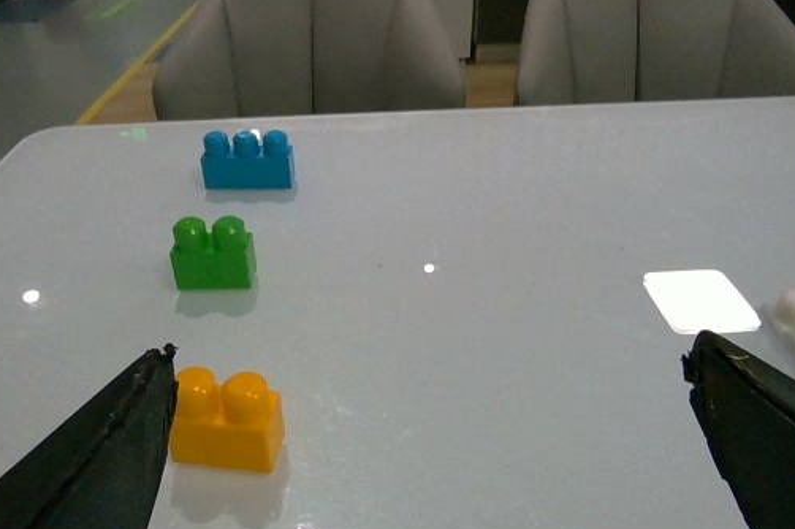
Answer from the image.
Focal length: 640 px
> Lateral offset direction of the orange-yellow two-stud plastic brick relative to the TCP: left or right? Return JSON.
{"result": "left"}
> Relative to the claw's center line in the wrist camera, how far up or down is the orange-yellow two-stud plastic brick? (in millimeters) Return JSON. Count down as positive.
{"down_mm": 223}
